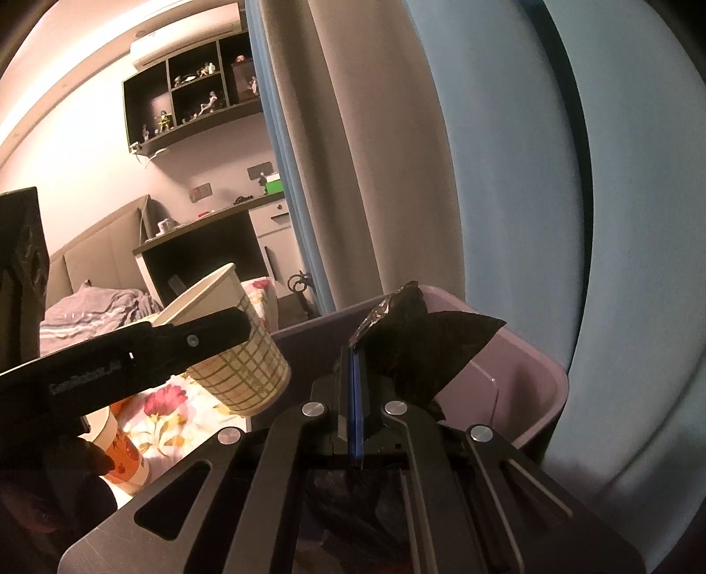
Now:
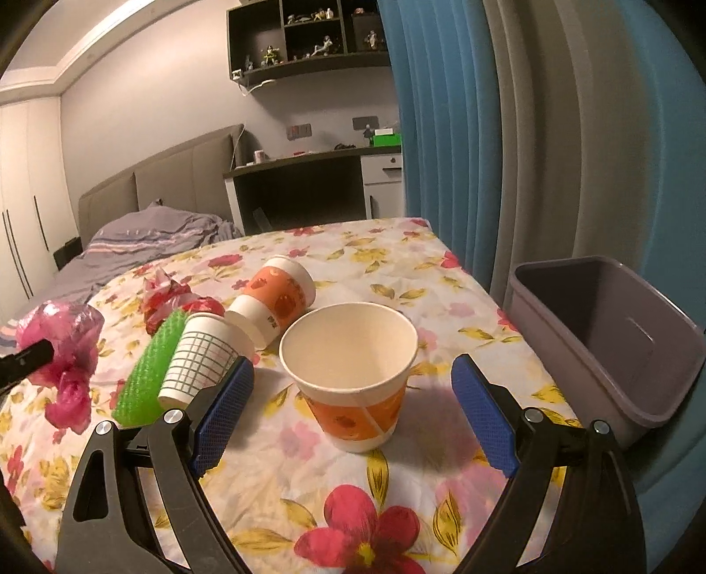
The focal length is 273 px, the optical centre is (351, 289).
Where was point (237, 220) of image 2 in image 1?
[153, 294]
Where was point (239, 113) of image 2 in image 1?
[145, 183]
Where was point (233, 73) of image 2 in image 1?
[131, 147]
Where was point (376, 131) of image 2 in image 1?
[268, 178]
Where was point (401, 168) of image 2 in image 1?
[288, 214]
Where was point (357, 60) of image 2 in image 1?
[241, 110]
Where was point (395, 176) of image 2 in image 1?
[284, 222]
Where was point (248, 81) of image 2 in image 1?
[147, 152]
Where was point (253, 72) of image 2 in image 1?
[149, 142]
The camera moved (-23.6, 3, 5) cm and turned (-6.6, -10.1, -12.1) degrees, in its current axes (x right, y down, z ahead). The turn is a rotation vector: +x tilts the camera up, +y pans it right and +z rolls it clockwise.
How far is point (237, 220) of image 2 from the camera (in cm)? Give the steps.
Same point in image 1: (153, 294)
Lens distortion: too large to triangulate
Depth by eye ≈ 137.0 cm
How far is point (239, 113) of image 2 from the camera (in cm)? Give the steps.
Same point in image 1: (145, 183)
Lens distortion: too large to triangulate
Depth by eye ≈ 152.6 cm
